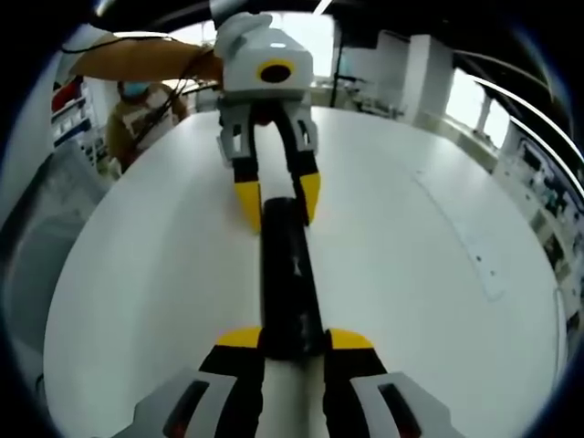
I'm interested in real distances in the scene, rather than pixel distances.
d(the spot at pixel 399,202, the spot at pixel 339,85) - 200.9 cm.
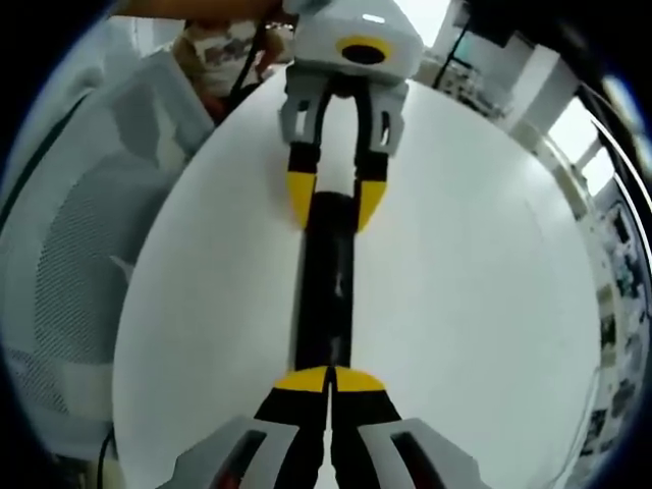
d(the spot at pixel 192,275, the spot at pixel 352,314) - 13.3 cm.
